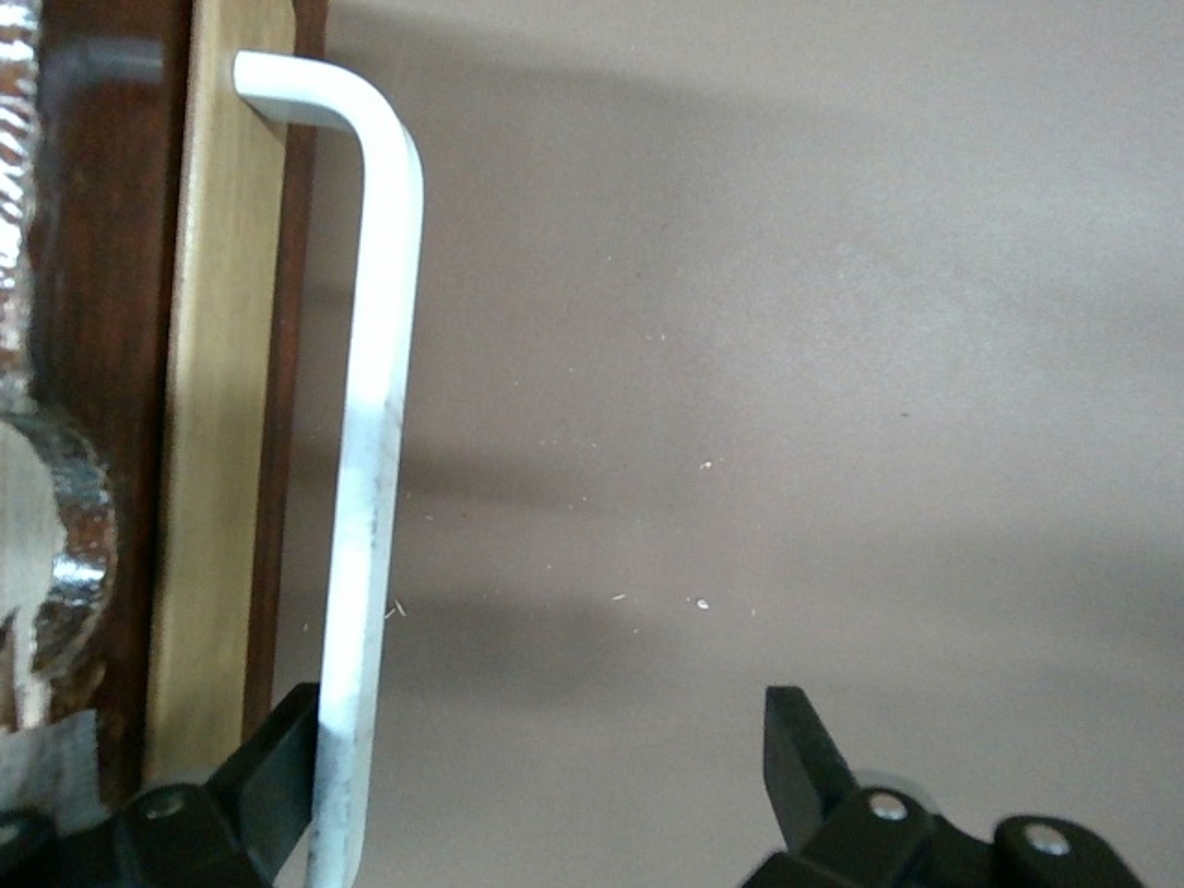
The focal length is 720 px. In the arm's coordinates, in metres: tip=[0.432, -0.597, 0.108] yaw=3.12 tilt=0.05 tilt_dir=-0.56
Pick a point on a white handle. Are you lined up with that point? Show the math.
White handle: at (289, 91)
Going straight down, the gripper lands at: (586, 589)
Offset right in the image ~ -0.042 m
Offset up in the image ~ 0.131 m
Image right, in the arm's axes = (cos(yaw), sin(yaw)) = (cos(3.12), sin(3.12)) = (-1.000, 0.022)
Image up, in the arm's axes = (-sin(yaw), cos(yaw)) = (-0.022, -1.000)
Move = offset right * image right + offset up * image up = -0.042 * (-1.000, 0.022) + 0.131 * (-0.022, -1.000) = (0.039, -0.132) m
Goal = tip + move = (0.432, -0.597) + (0.039, -0.132) = (0.471, -0.729) m
Length of the move = sqrt(0.039**2 + (-0.132)**2) = 0.138 m
Lined up (within 0.02 m)? 0.138 >= 0.02, so no
